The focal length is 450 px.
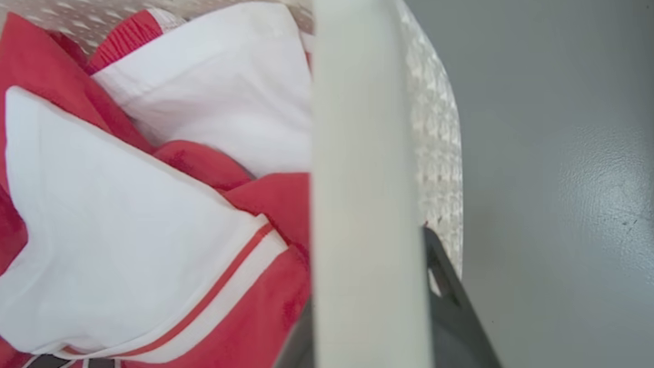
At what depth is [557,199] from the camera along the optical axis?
0.189 metres

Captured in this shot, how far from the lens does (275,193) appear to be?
181 mm

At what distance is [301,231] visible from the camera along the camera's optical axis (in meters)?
0.182

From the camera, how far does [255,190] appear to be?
0.596 ft

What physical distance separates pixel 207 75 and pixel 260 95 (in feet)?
0.077

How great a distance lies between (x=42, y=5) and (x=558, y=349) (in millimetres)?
276

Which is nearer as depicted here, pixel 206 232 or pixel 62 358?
pixel 206 232

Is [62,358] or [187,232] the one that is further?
[62,358]

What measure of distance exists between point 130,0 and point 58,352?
0.161m

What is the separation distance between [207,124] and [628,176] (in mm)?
182

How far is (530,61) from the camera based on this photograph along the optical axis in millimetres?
191

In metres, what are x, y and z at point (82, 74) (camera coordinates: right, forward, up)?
(-0.100, 0.195, 0.045)

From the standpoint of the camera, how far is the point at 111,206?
0.177 m

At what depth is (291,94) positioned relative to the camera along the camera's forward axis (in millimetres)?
186

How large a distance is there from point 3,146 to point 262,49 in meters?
0.113

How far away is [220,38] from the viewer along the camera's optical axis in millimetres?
185

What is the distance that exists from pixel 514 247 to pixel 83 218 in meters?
0.183

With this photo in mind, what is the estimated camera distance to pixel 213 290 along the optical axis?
17.3 centimetres

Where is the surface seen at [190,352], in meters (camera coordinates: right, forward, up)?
(-0.054, 0.182, -0.068)

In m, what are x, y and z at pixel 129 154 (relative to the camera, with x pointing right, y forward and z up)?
(-0.073, 0.174, 0.011)
